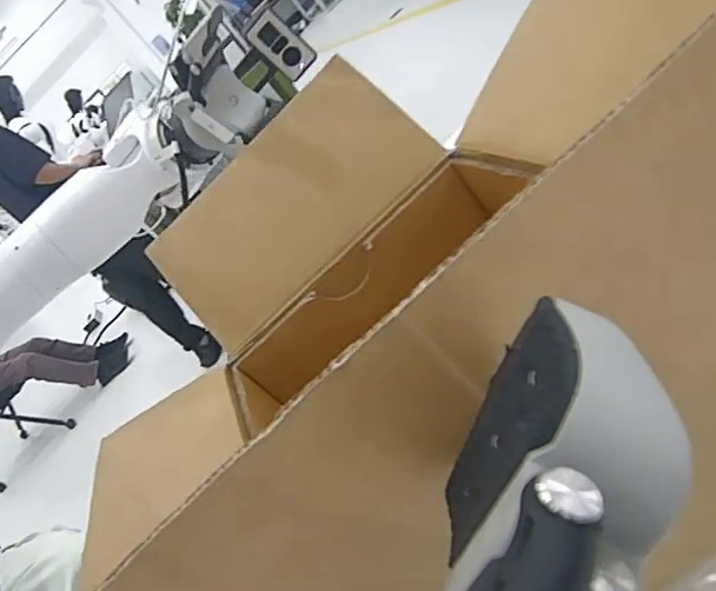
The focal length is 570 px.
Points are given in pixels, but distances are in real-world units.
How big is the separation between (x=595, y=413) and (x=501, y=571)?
1.02 inches

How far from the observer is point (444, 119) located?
242.8cm

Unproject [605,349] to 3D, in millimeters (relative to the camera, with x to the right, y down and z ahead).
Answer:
(36, 8, 92)

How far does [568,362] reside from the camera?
0.09m

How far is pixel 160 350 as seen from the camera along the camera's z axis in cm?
254.6

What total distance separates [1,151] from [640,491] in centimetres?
199.8

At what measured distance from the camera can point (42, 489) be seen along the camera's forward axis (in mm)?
2211

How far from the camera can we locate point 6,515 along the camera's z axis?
224.2 cm

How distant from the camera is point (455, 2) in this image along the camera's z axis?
342.6 cm

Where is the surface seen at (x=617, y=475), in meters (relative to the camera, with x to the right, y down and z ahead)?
(0.034, 0.025, 0.083)

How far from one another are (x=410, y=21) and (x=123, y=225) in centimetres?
367.8

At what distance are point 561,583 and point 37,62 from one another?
20.979ft

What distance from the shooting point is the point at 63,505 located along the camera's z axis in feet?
6.64

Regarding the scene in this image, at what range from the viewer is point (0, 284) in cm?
48.8

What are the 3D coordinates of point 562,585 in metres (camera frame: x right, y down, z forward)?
(0.023, 0.034, 0.069)

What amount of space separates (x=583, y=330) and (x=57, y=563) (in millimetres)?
781

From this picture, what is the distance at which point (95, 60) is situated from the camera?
17.204ft
